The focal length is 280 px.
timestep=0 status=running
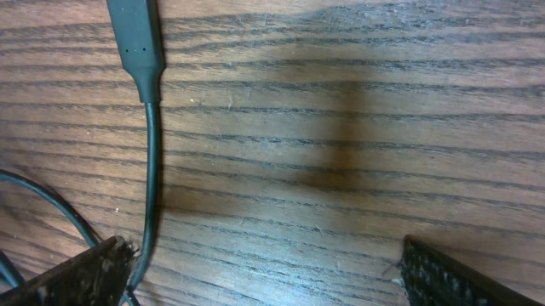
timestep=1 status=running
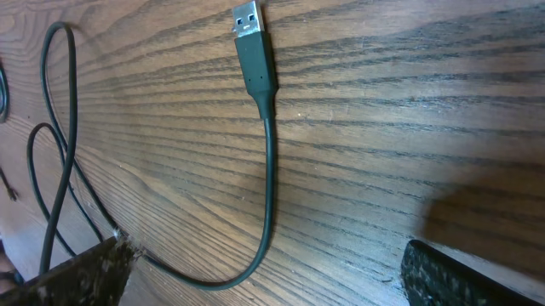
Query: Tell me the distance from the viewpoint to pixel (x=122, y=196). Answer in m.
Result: Seen from the camera, pixel (x=122, y=196) lies at a depth of 0.242 meters.
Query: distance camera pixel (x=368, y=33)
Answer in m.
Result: Pixel (x=368, y=33) appears at a camera distance of 0.098 meters.
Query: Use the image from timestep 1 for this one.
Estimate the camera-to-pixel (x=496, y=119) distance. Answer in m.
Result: The camera sees pixel (x=496, y=119) at a depth of 0.083 meters.
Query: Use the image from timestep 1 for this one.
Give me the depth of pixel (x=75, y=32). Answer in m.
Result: Pixel (x=75, y=32) is at a depth of 0.225 meters.
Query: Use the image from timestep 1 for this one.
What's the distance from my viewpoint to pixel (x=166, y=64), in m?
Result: From where the picture was taken, pixel (x=166, y=64) is about 0.166 meters away.
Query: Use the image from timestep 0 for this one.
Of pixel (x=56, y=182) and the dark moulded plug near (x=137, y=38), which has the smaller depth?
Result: Looking at pixel (x=56, y=182) and the dark moulded plug near (x=137, y=38), what sits nearer the lens is the dark moulded plug near (x=137, y=38).
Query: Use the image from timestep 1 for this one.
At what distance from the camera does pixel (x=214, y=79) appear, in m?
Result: In camera coordinates, pixel (x=214, y=79) has a depth of 0.146 meters.
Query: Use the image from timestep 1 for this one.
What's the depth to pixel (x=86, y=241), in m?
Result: The range from the camera to pixel (x=86, y=241) is 0.324 meters.
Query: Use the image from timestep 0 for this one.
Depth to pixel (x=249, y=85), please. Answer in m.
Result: Pixel (x=249, y=85) sits 0.096 meters from the camera.
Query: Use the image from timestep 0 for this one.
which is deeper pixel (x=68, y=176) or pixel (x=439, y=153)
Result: When pixel (x=68, y=176) and pixel (x=439, y=153) are compared by camera distance, the farther is pixel (x=68, y=176).
